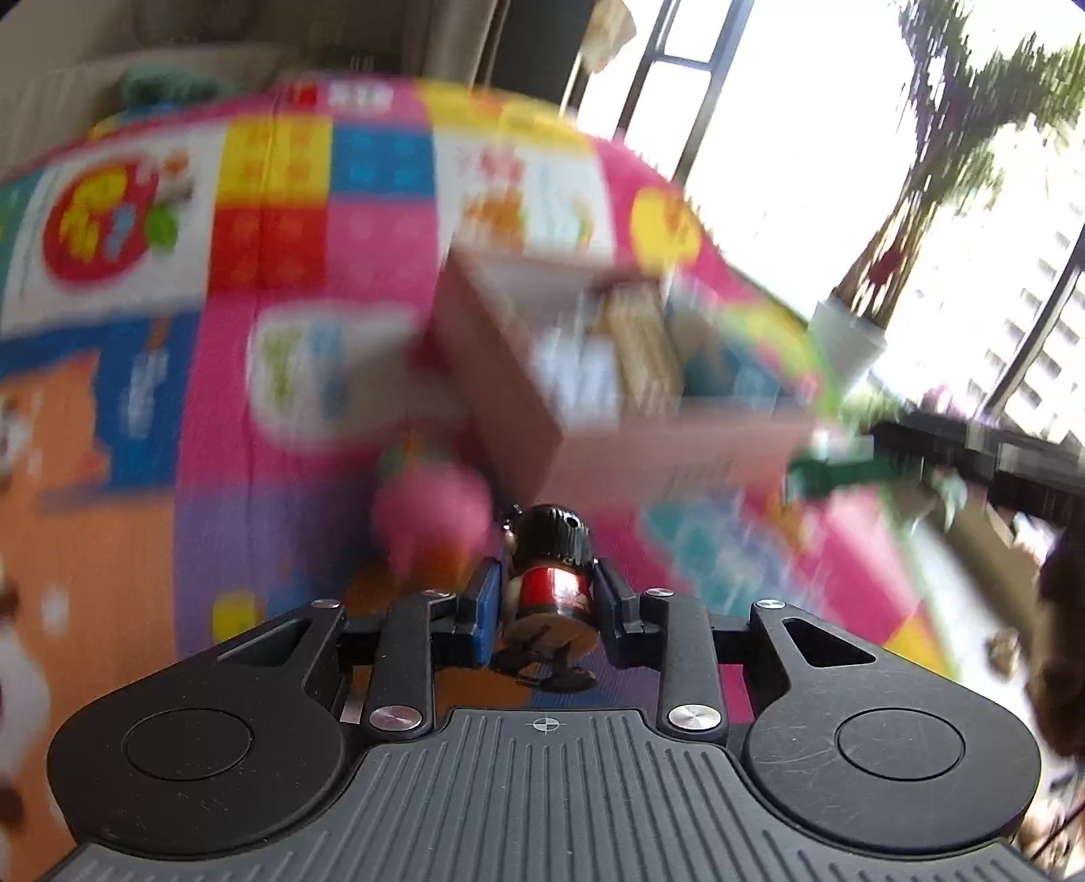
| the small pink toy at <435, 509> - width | 5 cm |
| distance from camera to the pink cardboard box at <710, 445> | 26 cm |
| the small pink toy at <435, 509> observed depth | 19 cm |
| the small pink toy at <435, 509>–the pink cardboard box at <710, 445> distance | 14 cm |
